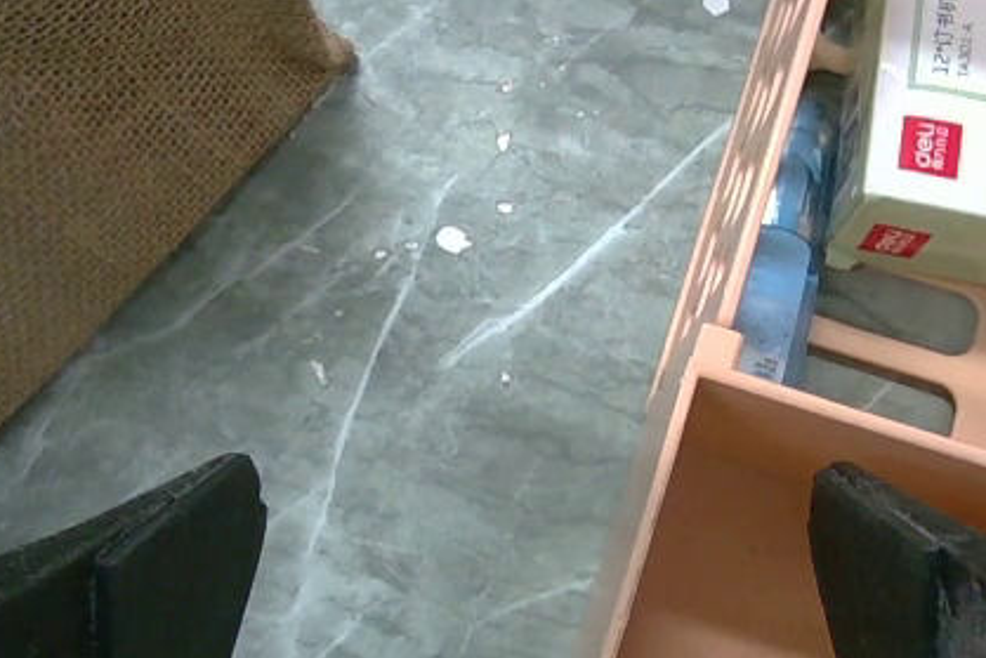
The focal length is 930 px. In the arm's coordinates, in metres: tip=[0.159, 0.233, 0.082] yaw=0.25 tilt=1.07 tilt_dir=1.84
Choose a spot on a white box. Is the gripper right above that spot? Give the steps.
White box: pixel (984, 104)
Where the gripper would land: (566, 495)
Offset right in the image ≈ 0.089 m
Offset up in the image ≈ 0.079 m
Image right, in the arm's axes = (cos(yaw), sin(yaw)) = (cos(0.25), sin(0.25)) = (0.969, 0.247)
Image up, in the arm's axes = (-sin(yaw), cos(yaw)) = (-0.247, 0.969)
Move = offset right × image right + offset up × image up = 0.089 × (0.969, 0.247) + 0.079 × (-0.247, 0.969) = (0.067, 0.099) m
Target = tip + move = (0.159, 0.233) + (0.067, 0.099) = (0.226, 0.332) m
Length of the move = √(0.067² + 0.099²) = 0.120 m
Lined up (within 0.02 m)? 0.120 ≥ 0.02, so no
